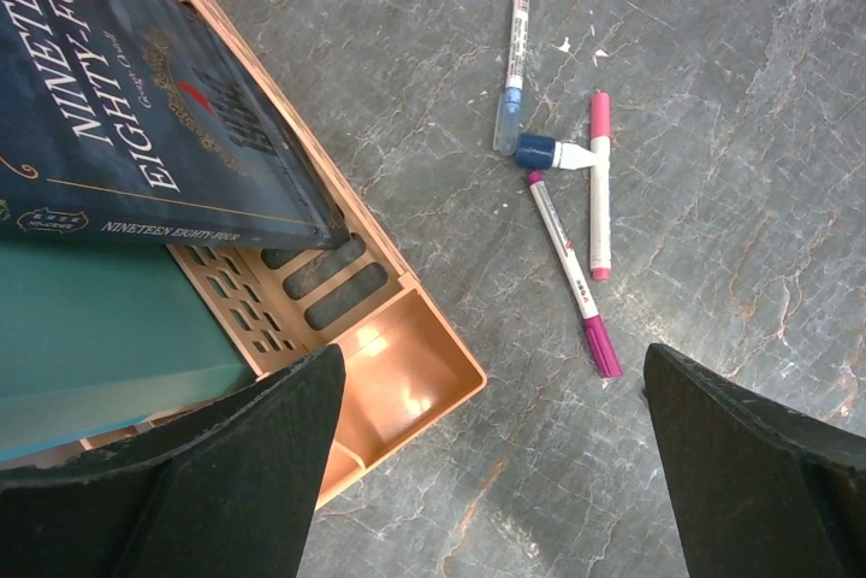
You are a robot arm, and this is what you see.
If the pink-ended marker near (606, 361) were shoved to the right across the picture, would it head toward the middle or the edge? The edge
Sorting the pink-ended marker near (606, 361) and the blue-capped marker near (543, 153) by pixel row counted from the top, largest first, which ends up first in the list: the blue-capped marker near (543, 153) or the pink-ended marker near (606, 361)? The pink-ended marker
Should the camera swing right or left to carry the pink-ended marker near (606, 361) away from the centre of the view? Left
